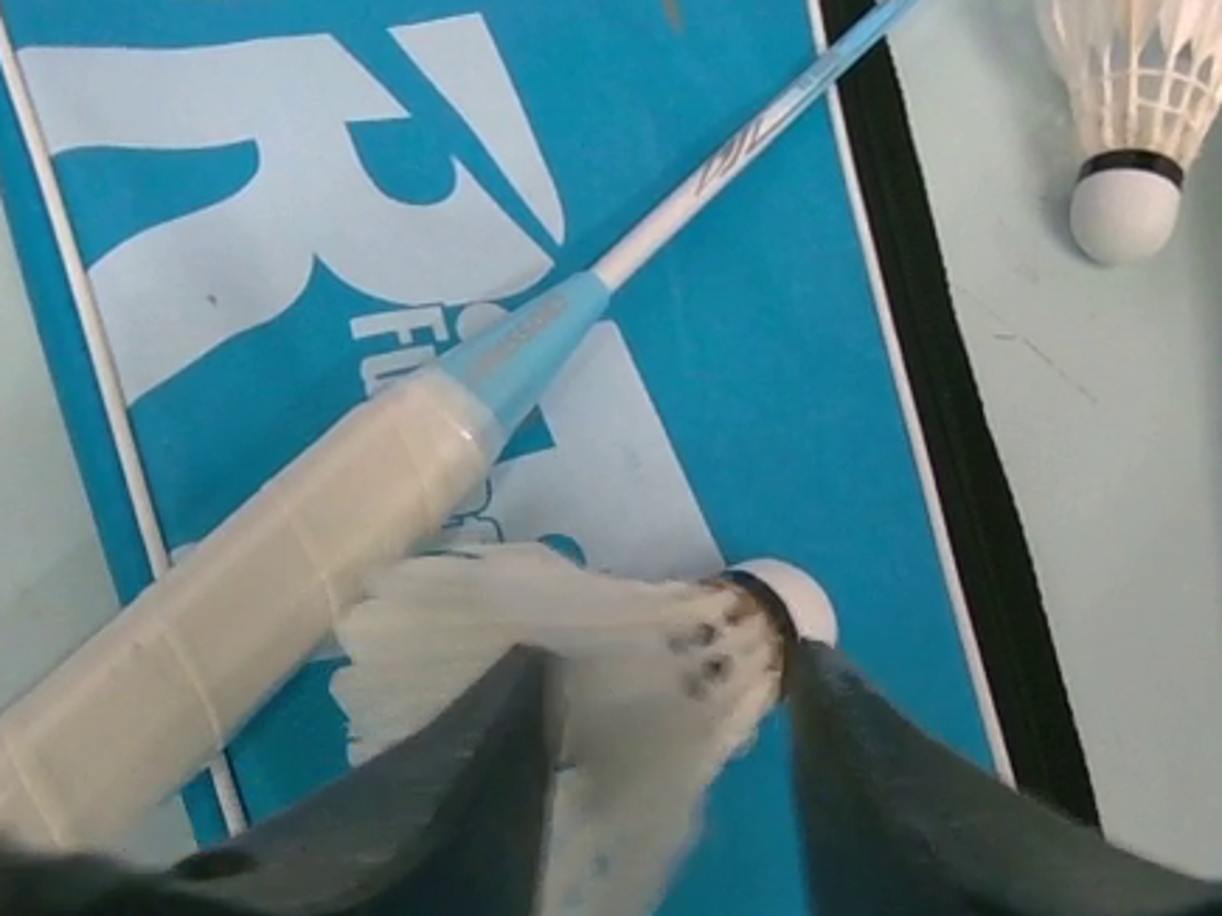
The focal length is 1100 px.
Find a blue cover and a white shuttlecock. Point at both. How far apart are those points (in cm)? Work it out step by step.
Blue cover: at (349, 102), depth ≈ 24.2 cm
White shuttlecock: at (1161, 1), depth ≈ 27.6 cm
Gap in the image plane ≈ 19.9 cm
Depth gap = 27.6 - 24.2 = 3.4 cm
Straight-line distance = √(gap in the image plane² + depth gap²) = √(19.9² + 3.4²) = 20.2 cm
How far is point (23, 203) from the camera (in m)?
0.214
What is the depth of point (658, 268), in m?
0.245
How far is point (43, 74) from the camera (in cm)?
22.4
